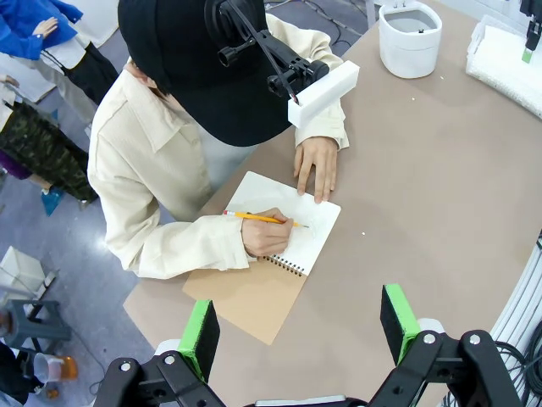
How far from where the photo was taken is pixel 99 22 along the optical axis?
2.66 m

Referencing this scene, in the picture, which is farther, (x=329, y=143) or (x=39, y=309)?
(x=39, y=309)

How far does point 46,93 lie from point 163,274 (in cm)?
352.6

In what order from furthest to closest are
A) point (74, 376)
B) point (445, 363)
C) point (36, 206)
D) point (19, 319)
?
point (36, 206) > point (74, 376) > point (19, 319) > point (445, 363)

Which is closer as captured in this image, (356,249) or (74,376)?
(356,249)

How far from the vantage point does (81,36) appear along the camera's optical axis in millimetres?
1276

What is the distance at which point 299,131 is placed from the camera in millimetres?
596

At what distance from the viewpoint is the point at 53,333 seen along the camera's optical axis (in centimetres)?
145.7

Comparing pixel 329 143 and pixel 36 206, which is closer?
pixel 329 143

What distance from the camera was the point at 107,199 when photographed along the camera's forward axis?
527mm

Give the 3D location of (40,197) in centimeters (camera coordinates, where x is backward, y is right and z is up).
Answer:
(-210.8, -197.5, 8.5)

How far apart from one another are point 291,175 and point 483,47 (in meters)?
0.61

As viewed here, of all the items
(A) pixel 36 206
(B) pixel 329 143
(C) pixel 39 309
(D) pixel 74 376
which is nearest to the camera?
(B) pixel 329 143

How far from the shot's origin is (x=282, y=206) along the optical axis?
584 mm

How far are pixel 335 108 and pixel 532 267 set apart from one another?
573mm

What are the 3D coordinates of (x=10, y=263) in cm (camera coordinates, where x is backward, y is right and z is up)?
(-153.1, -178.1, -37.9)

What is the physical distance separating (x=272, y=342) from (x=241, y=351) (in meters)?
0.06

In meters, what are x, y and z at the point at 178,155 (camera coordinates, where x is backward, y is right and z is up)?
(-0.569, -0.178, 0.101)

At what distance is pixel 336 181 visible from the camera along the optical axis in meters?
0.57

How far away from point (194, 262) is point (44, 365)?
1686 mm

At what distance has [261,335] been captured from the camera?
1.674 feet

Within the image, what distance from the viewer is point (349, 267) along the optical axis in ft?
1.69

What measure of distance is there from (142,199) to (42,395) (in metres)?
2.21
